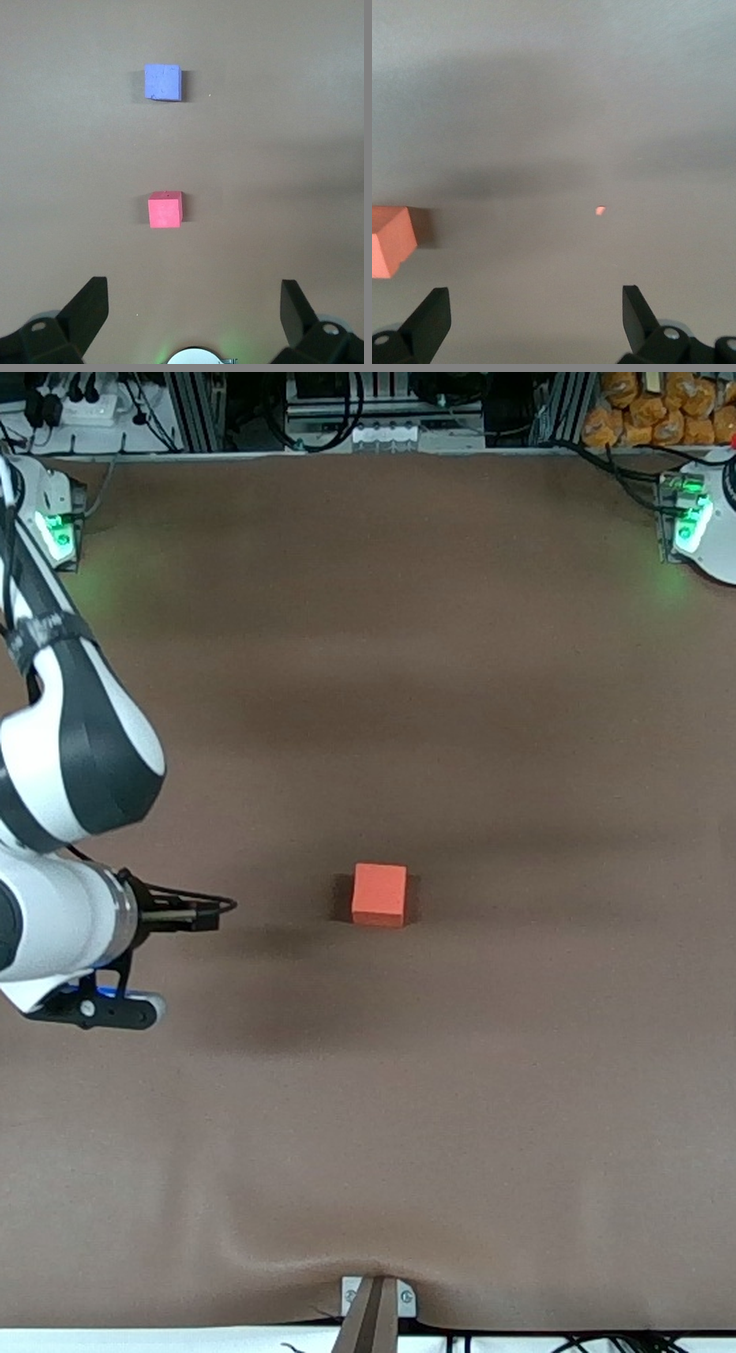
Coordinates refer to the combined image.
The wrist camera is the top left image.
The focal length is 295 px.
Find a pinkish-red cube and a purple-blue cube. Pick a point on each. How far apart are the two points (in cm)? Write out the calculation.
Pinkish-red cube: at (165, 210), depth ≈ 58.1 cm
Purple-blue cube: at (163, 82), depth ≈ 52.5 cm
Offset across the image ≈ 23.4 cm
Depth offset = 58.1 − 52.5 = 5.6 cm
Straight-line distance = √(offset across the image² + depth offset²) = √(23.4² + 5.6²) = 24.1 cm
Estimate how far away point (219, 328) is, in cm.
71.0
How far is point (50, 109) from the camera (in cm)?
58.7
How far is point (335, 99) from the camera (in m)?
0.592
